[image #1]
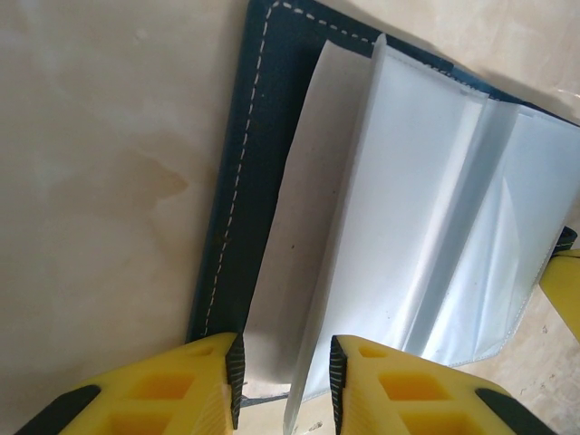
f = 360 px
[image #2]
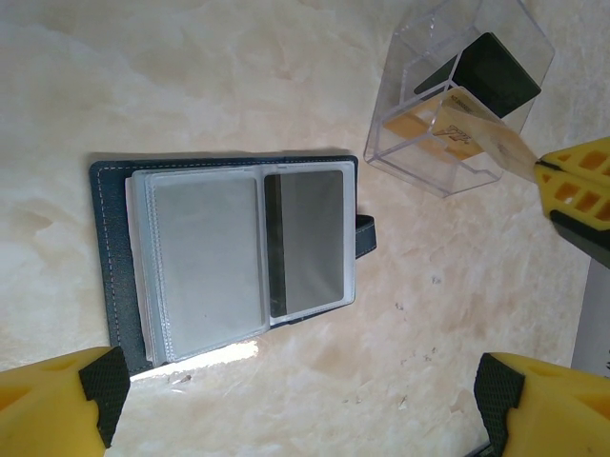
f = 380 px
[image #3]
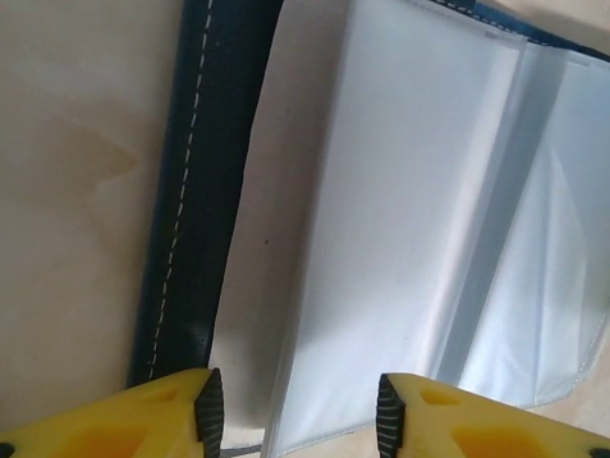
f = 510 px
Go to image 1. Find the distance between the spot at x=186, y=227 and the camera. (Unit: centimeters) 7.8 cm
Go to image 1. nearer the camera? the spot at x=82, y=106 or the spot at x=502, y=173 the spot at x=82, y=106
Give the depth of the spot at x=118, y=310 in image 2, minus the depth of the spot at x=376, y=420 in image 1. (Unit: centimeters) 11.9 cm
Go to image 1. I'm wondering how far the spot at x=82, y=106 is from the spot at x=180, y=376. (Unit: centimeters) 5.3 cm
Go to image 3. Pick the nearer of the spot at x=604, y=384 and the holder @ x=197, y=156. the holder @ x=197, y=156
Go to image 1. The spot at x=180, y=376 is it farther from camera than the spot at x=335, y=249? nope
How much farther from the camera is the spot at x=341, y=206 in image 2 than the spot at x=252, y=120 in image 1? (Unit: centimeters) 16.2 cm
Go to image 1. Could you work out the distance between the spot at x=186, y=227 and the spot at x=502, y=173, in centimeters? 9.8 cm
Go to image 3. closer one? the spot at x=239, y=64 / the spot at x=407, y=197 the spot at x=239, y=64
